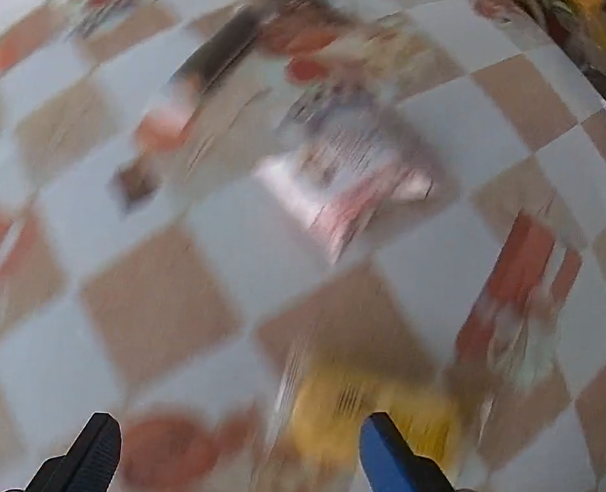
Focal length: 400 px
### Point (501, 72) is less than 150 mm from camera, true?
No.

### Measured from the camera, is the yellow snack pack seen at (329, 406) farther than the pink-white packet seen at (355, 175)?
No.

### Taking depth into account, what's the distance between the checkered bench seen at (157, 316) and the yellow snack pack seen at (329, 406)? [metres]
Approx. 0.089 m.

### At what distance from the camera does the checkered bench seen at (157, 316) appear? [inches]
Approx. 6.9 in.

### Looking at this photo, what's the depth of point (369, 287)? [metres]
Approx. 0.184 m.

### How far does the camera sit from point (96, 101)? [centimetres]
Approx. 20.7 cm.

